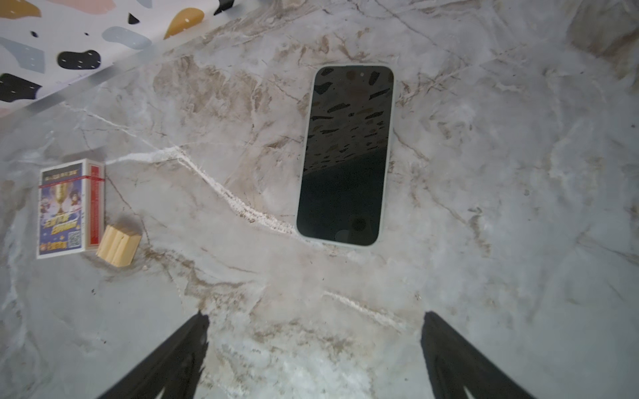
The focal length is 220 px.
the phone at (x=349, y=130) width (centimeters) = 7
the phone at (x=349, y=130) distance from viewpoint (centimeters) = 20
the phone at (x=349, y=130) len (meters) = 0.15
